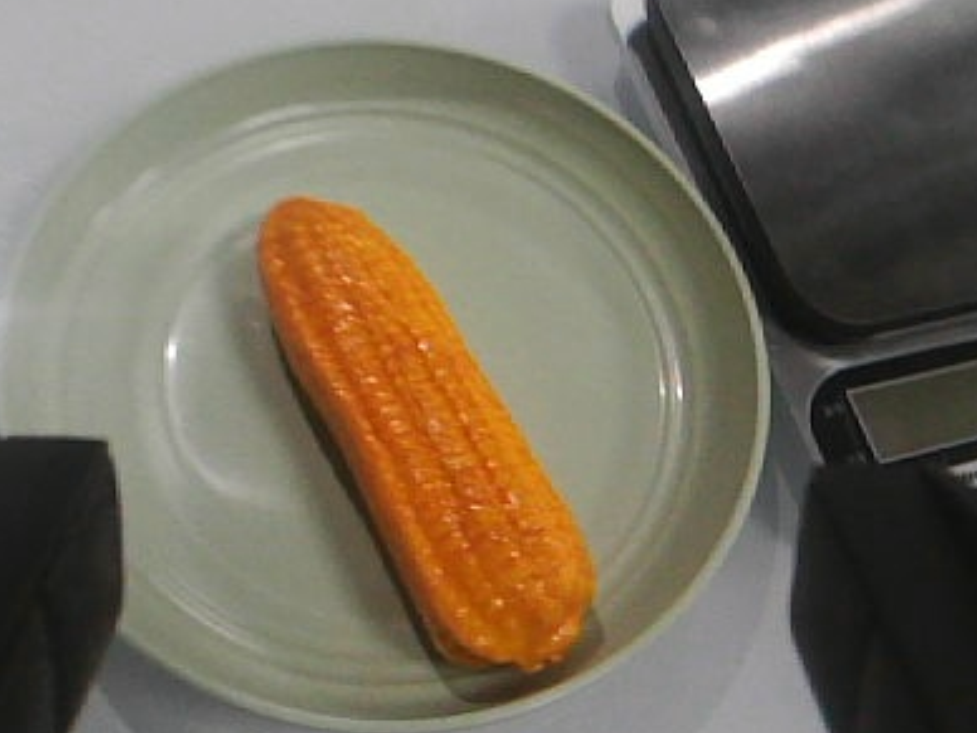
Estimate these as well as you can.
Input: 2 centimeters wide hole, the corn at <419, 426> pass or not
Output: No
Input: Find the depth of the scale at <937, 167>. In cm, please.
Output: Approximately 36.9 centimeters
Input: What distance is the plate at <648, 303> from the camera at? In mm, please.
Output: Approximately 359 millimeters
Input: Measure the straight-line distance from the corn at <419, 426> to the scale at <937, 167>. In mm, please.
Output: Approximately 183 millimeters
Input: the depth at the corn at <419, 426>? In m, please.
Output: Approximately 0.289 meters
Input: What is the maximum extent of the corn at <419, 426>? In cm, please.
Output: Approximately 13.4 centimeters
